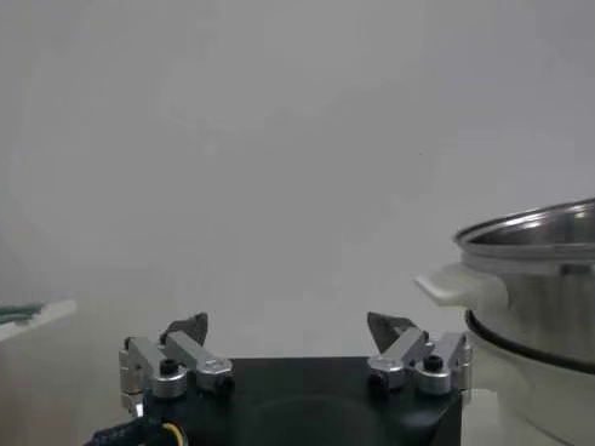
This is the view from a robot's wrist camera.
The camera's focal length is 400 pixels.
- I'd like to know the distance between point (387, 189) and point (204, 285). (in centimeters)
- It comes to 34.3 centimeters.
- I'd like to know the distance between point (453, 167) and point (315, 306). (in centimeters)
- It comes to 31.4 centimeters.
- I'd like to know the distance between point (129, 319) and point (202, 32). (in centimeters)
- It comes to 50.7 centimeters.
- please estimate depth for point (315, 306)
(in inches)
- Roughly 26.2 inches.
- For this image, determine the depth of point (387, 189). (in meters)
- Somewhere near 0.656 meters.
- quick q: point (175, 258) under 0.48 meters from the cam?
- No.
